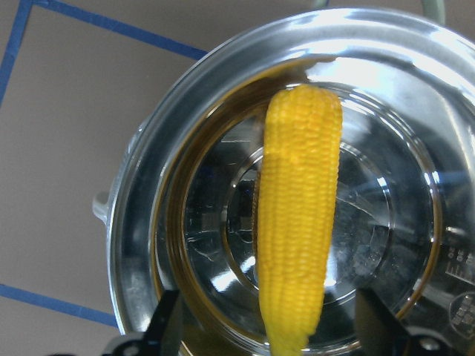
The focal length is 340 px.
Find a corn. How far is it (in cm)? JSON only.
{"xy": [302, 133], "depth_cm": 18.9}
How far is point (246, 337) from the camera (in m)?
0.23
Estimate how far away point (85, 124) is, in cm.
29.0
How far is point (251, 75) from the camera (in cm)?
17.2
